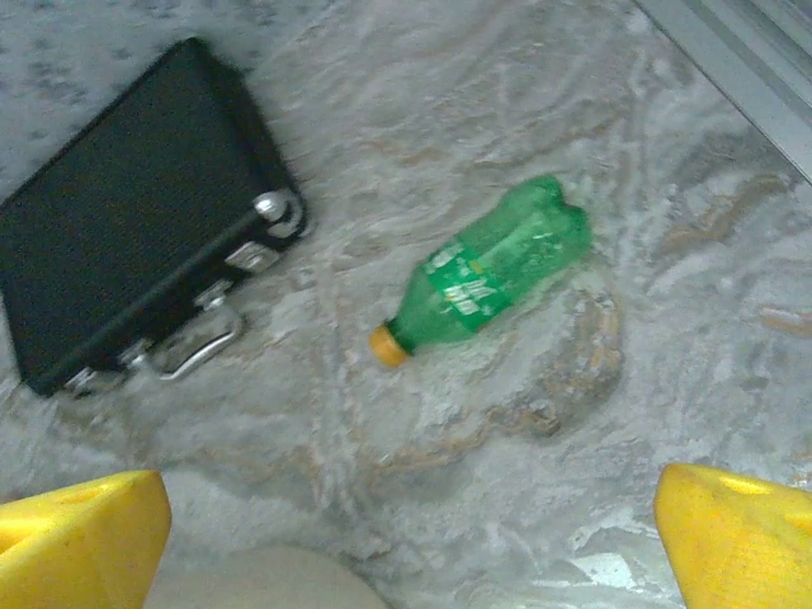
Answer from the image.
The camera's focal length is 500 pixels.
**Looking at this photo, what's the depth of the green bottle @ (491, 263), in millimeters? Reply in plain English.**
Along the camera's viewing axis, the green bottle @ (491, 263) is 301 mm out.

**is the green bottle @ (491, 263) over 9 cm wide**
No.

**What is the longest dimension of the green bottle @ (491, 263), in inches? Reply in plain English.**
Tip to tip, the green bottle @ (491, 263) measures about 6 in.

